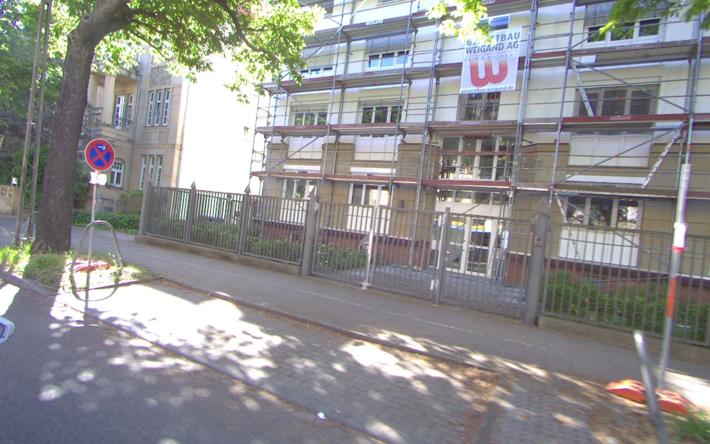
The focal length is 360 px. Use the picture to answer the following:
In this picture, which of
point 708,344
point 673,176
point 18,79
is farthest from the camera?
point 18,79

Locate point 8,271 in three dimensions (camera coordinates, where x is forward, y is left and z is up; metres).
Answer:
(6.65, 6.35, -0.69)

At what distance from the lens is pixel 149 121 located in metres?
23.8

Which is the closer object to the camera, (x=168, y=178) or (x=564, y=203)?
(x=564, y=203)

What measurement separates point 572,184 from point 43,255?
47.5 ft

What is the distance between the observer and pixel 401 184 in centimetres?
1404

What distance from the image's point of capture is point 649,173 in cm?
1008

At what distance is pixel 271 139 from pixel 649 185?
50.0 feet

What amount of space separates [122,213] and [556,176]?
2220 cm

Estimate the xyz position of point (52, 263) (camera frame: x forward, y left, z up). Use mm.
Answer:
(7054, 5884, -586)

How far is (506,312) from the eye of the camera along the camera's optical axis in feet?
26.1

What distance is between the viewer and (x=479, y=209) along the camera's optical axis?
13849mm

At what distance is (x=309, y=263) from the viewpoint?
377 inches

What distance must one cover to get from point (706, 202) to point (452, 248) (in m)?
7.68

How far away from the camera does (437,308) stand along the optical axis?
7.75 metres

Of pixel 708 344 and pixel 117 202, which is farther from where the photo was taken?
pixel 117 202

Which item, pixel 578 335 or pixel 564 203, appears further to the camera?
pixel 564 203

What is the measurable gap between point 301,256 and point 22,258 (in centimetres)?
565

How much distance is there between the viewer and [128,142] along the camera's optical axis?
2381 centimetres

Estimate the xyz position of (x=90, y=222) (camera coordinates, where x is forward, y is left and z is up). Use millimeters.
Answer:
(17463, 12728, 446)

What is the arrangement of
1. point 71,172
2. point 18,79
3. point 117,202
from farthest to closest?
1. point 117,202
2. point 18,79
3. point 71,172

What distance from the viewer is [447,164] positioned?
622 inches

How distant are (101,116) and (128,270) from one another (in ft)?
65.7
